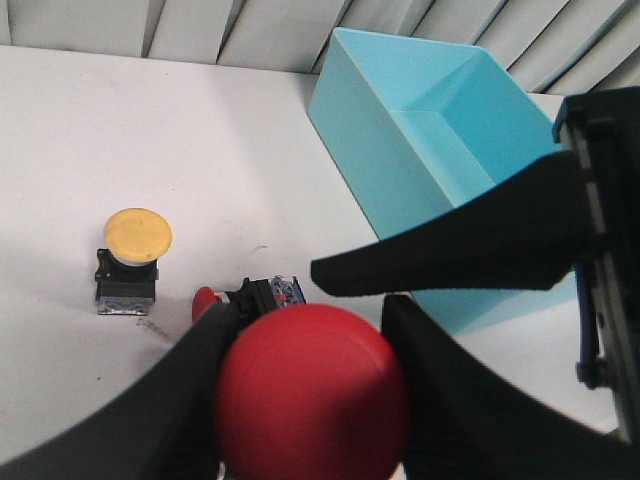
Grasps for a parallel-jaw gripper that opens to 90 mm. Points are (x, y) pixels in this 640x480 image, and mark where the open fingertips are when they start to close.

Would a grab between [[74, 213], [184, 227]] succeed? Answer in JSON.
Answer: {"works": false, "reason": "slips"}

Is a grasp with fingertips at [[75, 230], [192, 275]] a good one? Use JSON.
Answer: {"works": true}

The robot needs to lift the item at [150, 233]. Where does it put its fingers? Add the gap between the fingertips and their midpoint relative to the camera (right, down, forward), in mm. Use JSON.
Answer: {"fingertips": [[78, 258], [181, 261]], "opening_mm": 59, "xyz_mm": [-115, 26, 301]}

